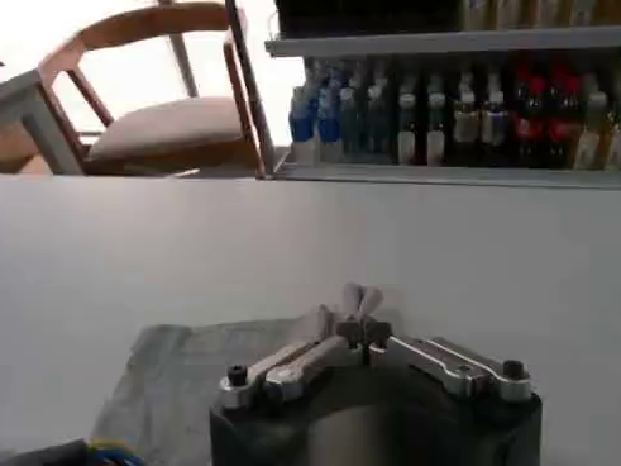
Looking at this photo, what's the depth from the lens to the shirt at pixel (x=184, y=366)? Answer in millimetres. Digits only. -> 234
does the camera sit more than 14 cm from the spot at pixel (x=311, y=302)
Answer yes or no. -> Yes.
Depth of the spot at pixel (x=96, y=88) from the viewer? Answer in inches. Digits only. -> 79.8
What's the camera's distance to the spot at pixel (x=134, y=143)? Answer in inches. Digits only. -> 50.4
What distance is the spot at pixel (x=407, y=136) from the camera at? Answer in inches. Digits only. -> 41.5
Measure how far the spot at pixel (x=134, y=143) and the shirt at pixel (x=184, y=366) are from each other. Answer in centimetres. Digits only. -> 118.2
